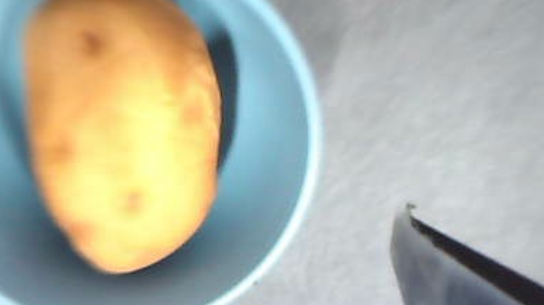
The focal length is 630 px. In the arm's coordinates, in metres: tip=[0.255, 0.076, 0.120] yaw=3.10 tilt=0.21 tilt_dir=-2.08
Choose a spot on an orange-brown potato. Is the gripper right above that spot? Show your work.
Orange-brown potato: at (122, 122)
Going straight down, the gripper lands at: (165, 160)
Error right in the image ≈ -0.012 m
Error up in the image ≈ 0.011 m
Image right, in the arm's axes = (cos(yaw), sin(yaw)) = (cos(3.10), sin(3.10)) = (-0.999, 0.042)
Image up, in the arm's axes = (-sin(yaw), cos(yaw)) = (-0.042, -0.999)
Move = error right × image right + error up × image up = -0.012 × (-0.999, 0.042) + 0.011 × (-0.042, -0.999) = (0.012, -0.011) m
New position = tip + move = (0.255, 0.076) + (0.012, -0.011) = (0.267, 0.065) m
Length of the move = √(0.012² + (-0.011)²) = 0.016 m
Lined up (within 0.02 m)? 0.016 < 0.02, so yes
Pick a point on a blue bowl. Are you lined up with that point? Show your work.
Blue bowl: at (272, 190)
Going straight down, the gripper lands at: (165, 160)
Error right in the image ≈ 0.037 m
Error up in the image ≈ -0.015 m
Image right, in the arm's axes = (cos(yaw), sin(yaw)) = (cos(3.10), sin(3.10)) = (-0.999, 0.042)
Image up, in the arm's axes = (-sin(yaw), cos(yaw)) = (-0.042, -0.999)
Move = error right × image right + error up × image up = 0.037 × (-0.999, 0.042) + (-0.015) × (-0.042, -0.999) = (-0.036, 0.017) m
New position = tip + move = (0.255, 0.076) + (-0.036, 0.017) = (0.219, 0.093) m
Length of the move = √((-0.036)² + 0.017²) = 0.040 m
Lined up (within 0.02 m)? 0.040 ≥ 0.02, so no
